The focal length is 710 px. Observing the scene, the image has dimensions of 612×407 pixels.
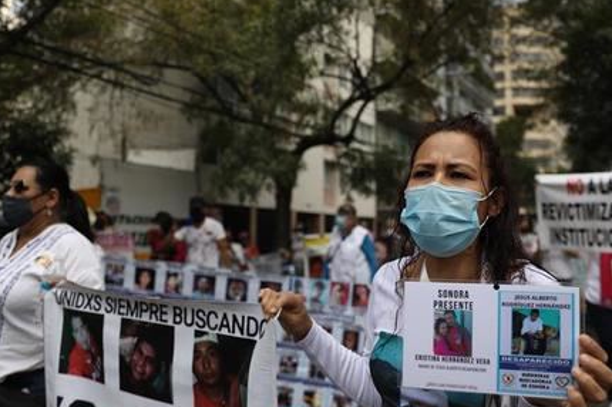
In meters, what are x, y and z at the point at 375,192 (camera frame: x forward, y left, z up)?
(22.11, -2.12, 0.33)

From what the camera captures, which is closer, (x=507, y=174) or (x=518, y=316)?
(x=518, y=316)

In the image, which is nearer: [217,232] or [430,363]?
[430,363]

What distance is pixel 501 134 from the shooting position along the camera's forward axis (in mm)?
41088

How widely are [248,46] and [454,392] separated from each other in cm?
1498

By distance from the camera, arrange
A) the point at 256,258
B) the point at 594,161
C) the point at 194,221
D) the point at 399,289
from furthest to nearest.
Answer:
the point at 594,161
the point at 256,258
the point at 194,221
the point at 399,289

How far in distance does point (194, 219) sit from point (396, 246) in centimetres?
718

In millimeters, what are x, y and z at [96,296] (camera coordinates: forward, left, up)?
(2413, 723, -321)

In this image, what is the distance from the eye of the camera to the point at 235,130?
19729 millimetres

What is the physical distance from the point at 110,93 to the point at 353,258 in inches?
542

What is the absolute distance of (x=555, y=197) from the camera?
6091mm

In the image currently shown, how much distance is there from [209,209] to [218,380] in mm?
10337

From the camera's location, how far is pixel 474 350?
1530 millimetres

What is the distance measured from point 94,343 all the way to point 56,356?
0.58ft

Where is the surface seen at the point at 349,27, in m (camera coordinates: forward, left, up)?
(21.44, -1.29, 5.26)

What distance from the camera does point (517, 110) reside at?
23678mm

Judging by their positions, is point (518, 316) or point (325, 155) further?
point (325, 155)

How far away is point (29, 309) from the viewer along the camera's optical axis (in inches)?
100

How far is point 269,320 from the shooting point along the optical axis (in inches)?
73.9

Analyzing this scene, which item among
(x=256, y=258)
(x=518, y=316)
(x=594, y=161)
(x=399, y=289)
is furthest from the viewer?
(x=594, y=161)

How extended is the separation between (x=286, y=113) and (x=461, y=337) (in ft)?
61.2

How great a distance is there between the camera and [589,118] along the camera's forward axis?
56.4ft

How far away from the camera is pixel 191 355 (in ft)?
6.97
